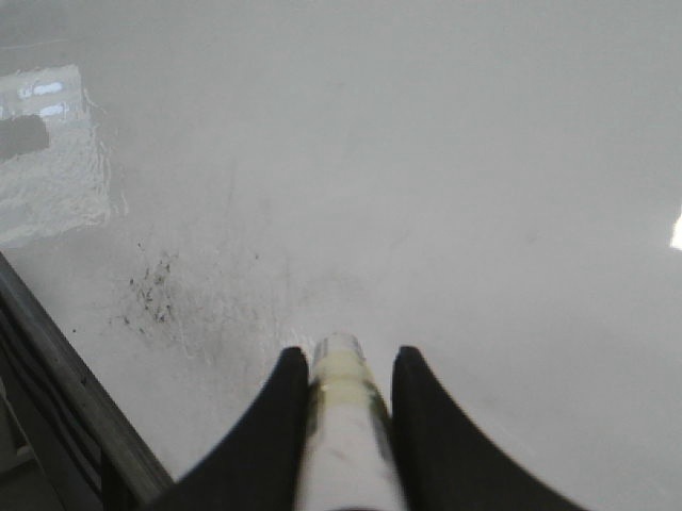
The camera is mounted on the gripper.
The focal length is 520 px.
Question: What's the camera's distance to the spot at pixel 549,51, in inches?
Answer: about 10.6in

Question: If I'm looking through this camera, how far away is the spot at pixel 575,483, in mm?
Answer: about 196mm

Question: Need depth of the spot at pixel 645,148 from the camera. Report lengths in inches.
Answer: about 9.0in

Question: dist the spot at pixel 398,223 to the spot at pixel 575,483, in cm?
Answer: about 14.1cm

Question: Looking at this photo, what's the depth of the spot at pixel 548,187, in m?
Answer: about 0.243m

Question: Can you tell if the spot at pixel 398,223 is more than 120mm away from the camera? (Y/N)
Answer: Y

